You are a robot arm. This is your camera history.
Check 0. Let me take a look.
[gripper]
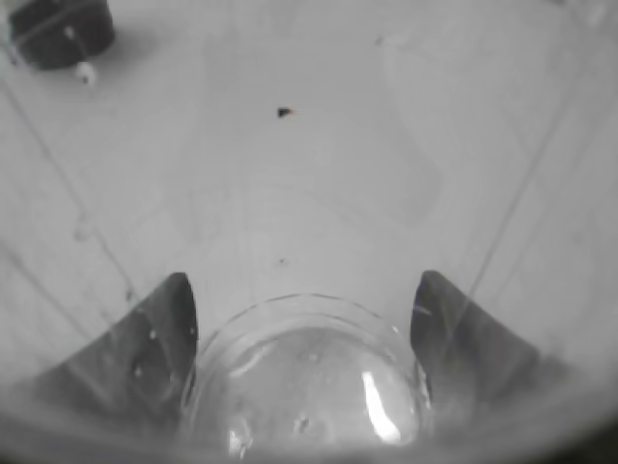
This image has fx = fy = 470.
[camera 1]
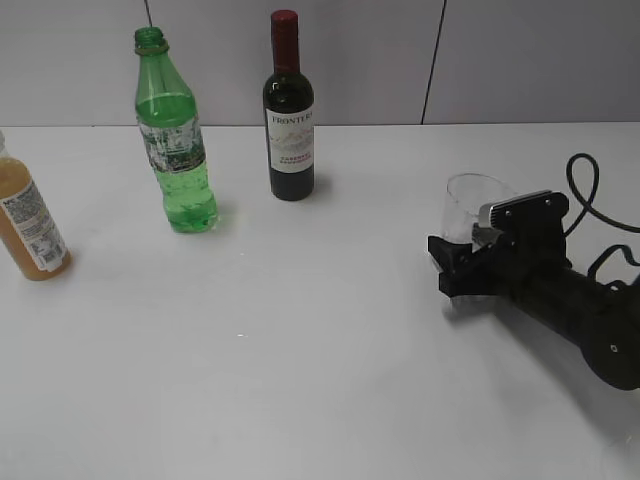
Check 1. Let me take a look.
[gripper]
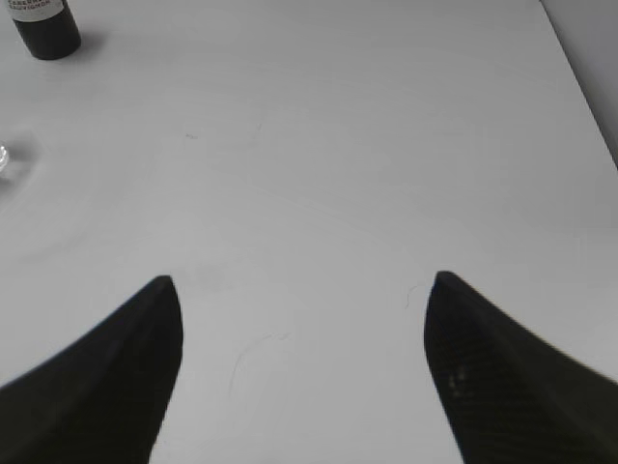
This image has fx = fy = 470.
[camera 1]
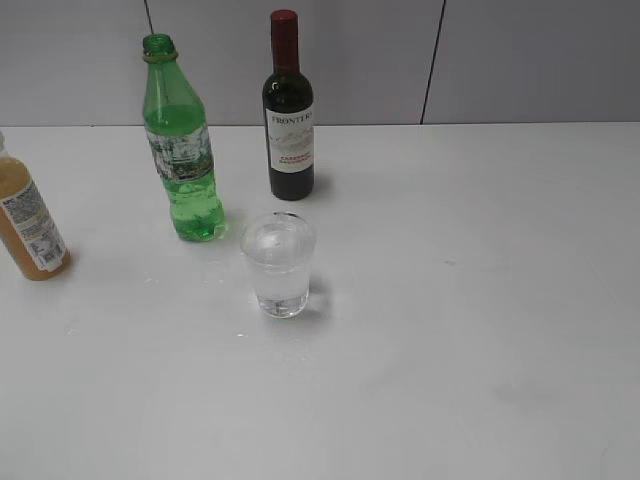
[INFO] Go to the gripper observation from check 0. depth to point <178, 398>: 0.107 metres.
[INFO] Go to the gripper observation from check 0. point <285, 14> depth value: 0.268 metres.
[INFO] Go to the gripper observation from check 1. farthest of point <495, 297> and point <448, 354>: Point <495, 297>.
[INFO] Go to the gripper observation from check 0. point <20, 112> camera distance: 0.212 metres.
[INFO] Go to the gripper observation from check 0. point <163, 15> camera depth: 0.280 metres.
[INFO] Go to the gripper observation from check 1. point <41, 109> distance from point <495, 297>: 0.468 metres.
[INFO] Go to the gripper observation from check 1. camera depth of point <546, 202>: 0.416 metres.
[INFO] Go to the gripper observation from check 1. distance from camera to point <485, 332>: 0.090 metres.
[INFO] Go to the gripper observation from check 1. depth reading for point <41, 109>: 0.489 metres.
